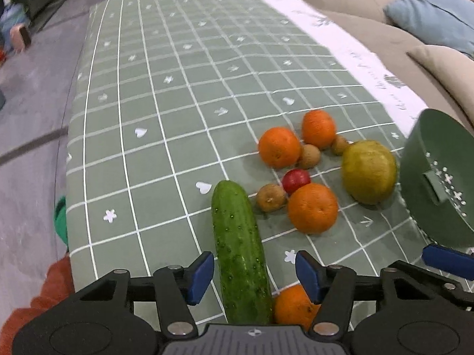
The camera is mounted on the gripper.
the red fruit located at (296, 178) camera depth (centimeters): 23.6
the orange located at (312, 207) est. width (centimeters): 4.6
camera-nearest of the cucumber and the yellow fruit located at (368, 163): cucumber
